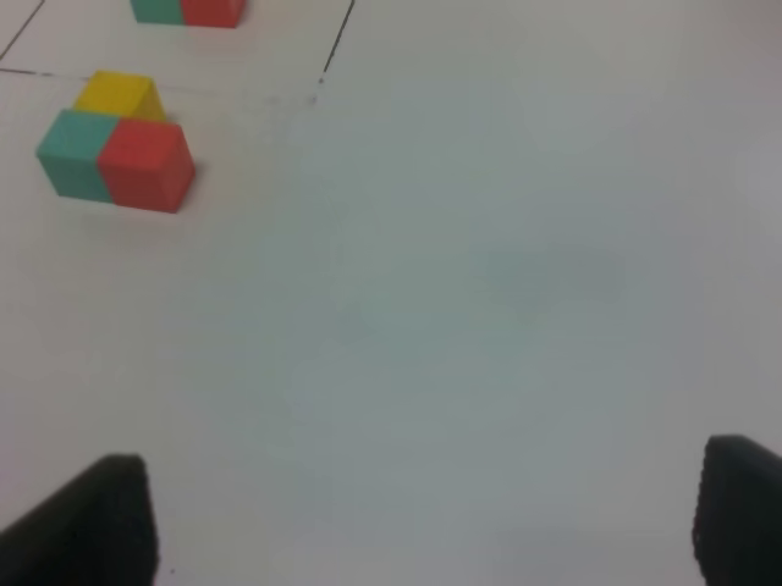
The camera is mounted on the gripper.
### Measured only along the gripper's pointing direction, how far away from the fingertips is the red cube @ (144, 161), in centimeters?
32.5

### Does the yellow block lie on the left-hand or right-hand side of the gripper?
left

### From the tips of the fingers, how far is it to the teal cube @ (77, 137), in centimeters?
38.8

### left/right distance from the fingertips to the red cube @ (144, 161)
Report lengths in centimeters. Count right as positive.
-14.3

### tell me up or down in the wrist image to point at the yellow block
up

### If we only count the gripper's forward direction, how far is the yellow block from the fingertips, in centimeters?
37.9

